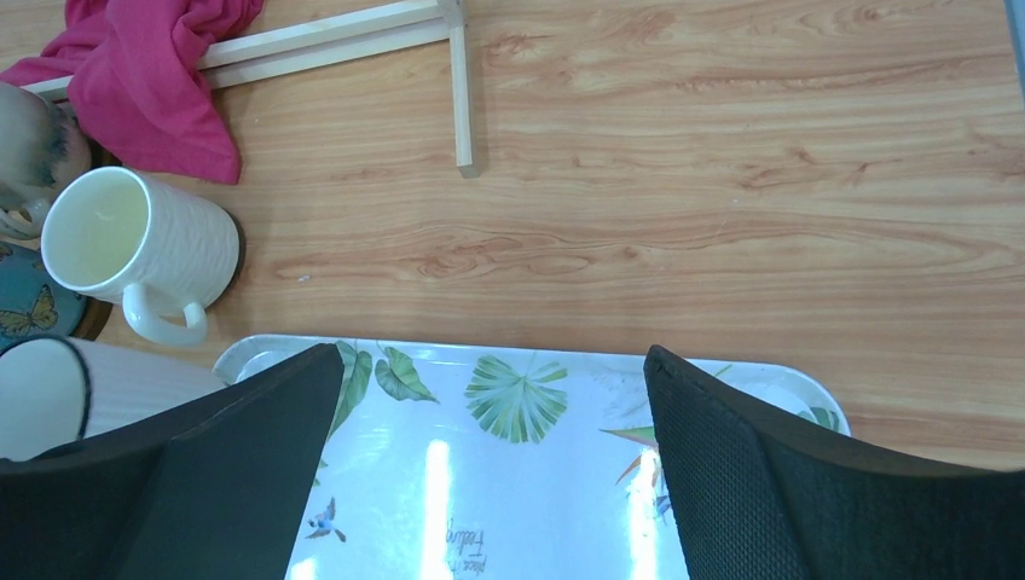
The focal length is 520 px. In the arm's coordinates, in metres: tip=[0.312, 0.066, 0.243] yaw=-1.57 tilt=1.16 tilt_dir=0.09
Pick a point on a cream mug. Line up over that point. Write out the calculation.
Cream mug: pixel (164, 278)
Where the gripper would land: (561, 403)
Offset right in the picture ≈ -0.276 m
Offset up in the picture ≈ 0.085 m
Picture right, in the arm's axes = (cos(yaw), sin(yaw)) = (cos(-1.57), sin(-1.57)) = (0.001, -1.000)
Picture up, in the arm's axes = (-sin(yaw), cos(yaw)) = (1.000, 0.001)
Move = offset right * picture right + offset up * picture up = -0.276 * (0.001, -1.000) + 0.085 * (1.000, 0.001) = (0.085, 0.276) m
Goal = tip + move = (0.312, 0.066) + (0.085, 0.276) = (0.397, 0.342) m
Distance to move = sqrt(0.085^2 + 0.276^2) = 0.289 m
Lined up to begin with (within 0.02 m)? 0.289 >= 0.02, so no
